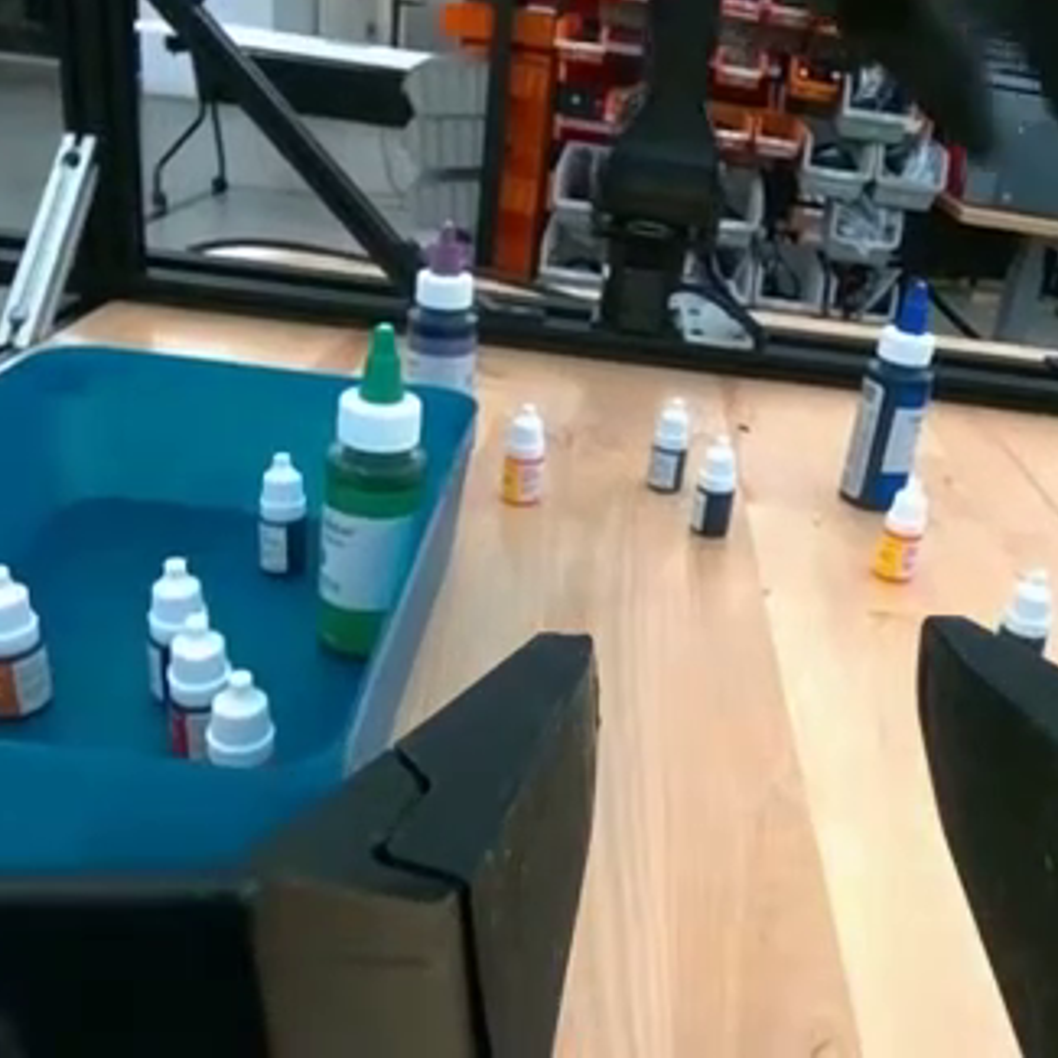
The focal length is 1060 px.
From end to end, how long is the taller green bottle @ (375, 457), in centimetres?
11.6

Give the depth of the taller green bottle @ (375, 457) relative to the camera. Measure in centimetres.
34.5

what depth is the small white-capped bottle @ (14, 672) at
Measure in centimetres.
31.4

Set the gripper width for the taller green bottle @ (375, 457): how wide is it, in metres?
0.031

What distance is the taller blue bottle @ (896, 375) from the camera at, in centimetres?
52.9

